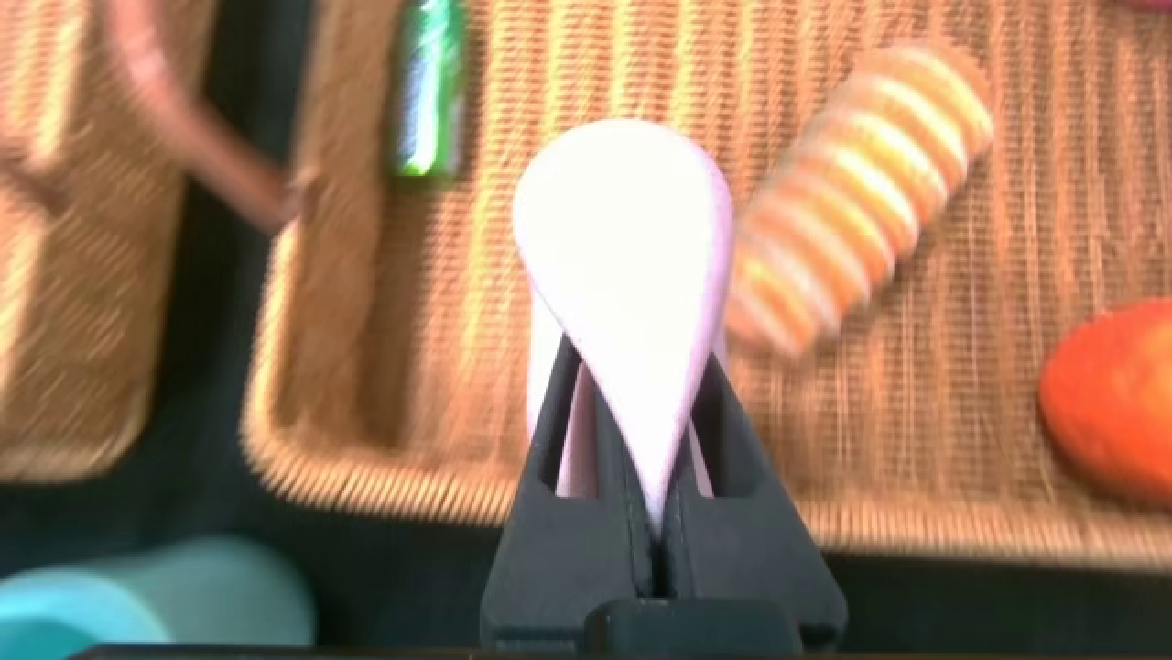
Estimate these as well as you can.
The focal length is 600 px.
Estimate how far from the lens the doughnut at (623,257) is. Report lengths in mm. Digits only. 96
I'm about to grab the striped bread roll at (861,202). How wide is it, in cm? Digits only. 6.4
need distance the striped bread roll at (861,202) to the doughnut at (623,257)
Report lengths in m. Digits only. 0.169
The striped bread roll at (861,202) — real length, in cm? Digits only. 14.0
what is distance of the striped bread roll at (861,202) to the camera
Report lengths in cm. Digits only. 22.6
